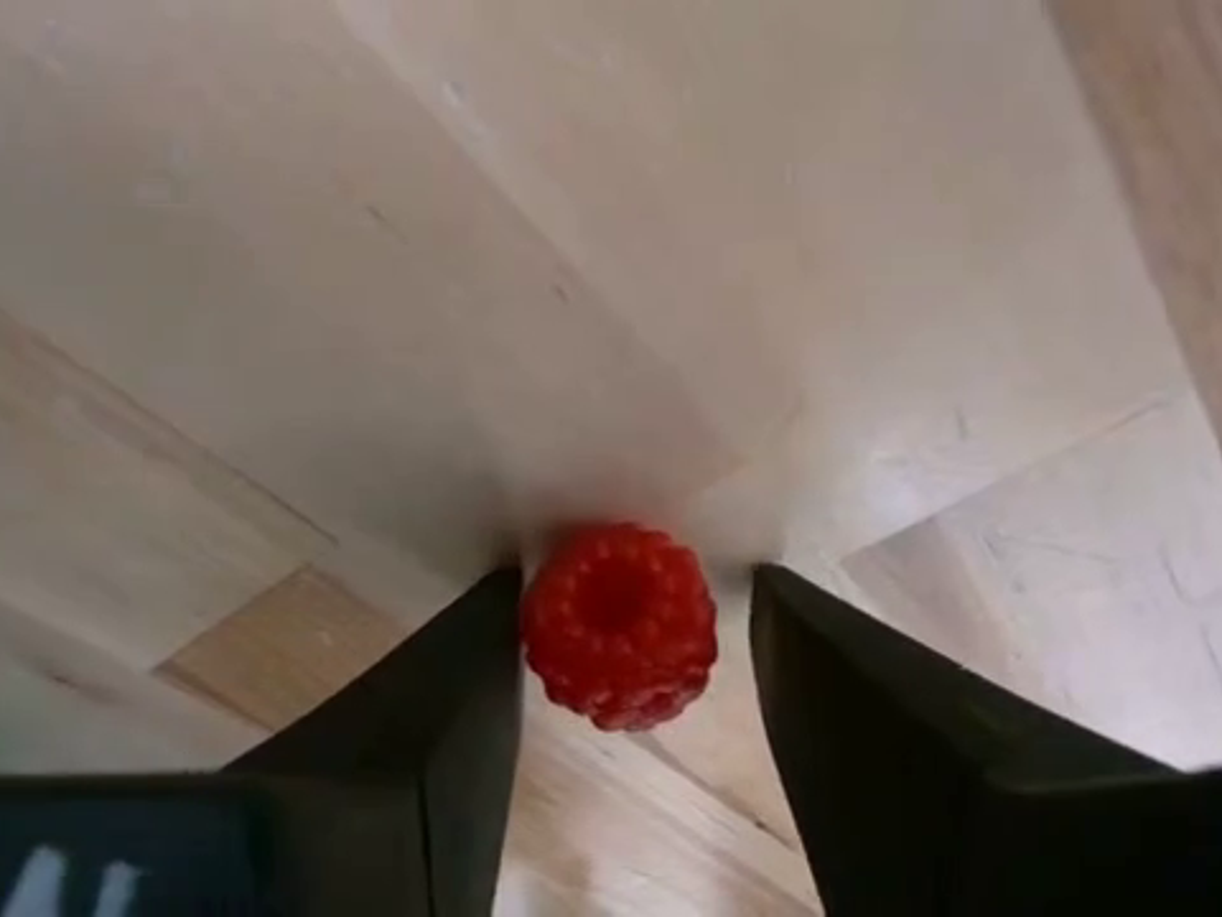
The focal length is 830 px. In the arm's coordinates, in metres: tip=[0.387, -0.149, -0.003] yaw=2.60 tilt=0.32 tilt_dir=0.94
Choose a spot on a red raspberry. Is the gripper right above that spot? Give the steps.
Red raspberry: pixel (617, 625)
Spot straight below the gripper: (649, 600)
Gap right in the image ≈ -0.004 m
Gap up in the image ≈ 0.005 m (measured parallel to the ground, though from here the point appears below the landing spot)
Image right, in the arm's axes = (cos(yaw), sin(yaw)) = (cos(2.60), sin(2.60)) = (-0.857, 0.516)
Image up, in the arm's axes = (-sin(yaw), cos(yaw)) = (-0.516, -0.857)
Move = gap right × image right + gap up × image up = -0.004 × (-0.857, 0.516) + 0.005 × (-0.516, -0.857) = (0.001, -0.006) m
Target = tip + move = (0.387, -0.149) + (0.001, -0.006) = (0.388, -0.155) m
Distance to move = √(0.001² + (-0.006)²) = 0.006 m
Lined up (within 0.02 m)? 0.006 < 0.02, so yes
